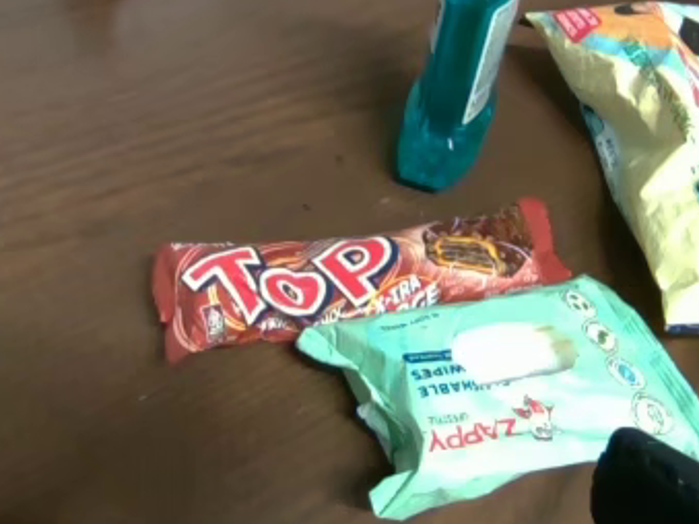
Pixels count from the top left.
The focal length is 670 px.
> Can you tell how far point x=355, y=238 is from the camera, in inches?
The camera is 11.1 in from point x=355, y=238.
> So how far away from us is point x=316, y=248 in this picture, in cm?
It's about 27.5 cm away.
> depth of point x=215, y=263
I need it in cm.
Roughly 25.5 cm.
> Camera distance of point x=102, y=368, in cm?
About 25.0 cm from the camera.
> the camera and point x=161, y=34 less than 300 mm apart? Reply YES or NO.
NO
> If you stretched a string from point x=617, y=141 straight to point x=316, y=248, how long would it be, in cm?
~16.1 cm
